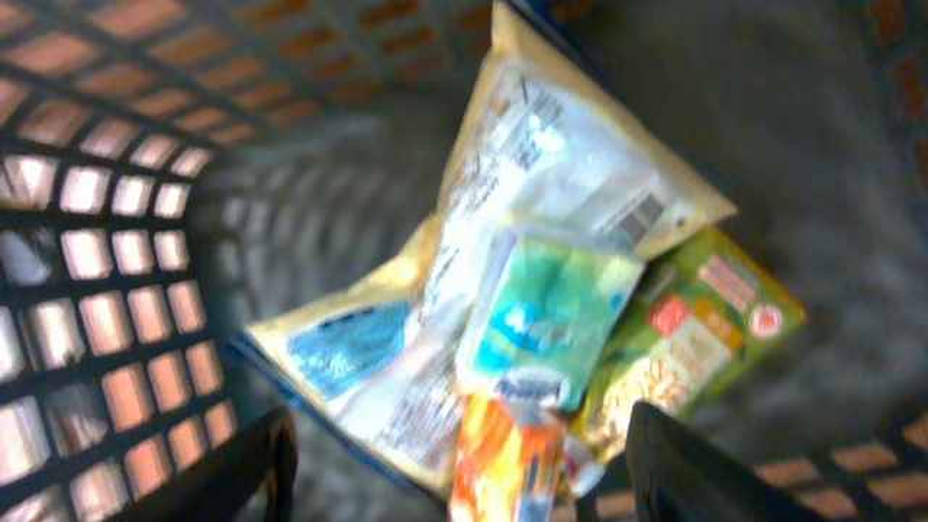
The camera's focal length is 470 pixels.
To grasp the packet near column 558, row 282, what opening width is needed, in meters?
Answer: 0.058 meters.
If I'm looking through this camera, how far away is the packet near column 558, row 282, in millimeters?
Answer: 190 millimeters.
